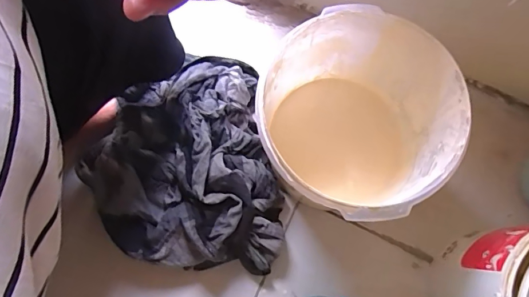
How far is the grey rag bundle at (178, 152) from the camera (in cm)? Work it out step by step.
Edge pixels: (187, 55), (187, 269)
Physical size: about 28.1 cm
Apparent size = 269 - 55 = 214 px
Focal length: about 400 px
Depth = focal length * physical size / apparent size = 400 * 28.1 / 214 = 52.5 cm
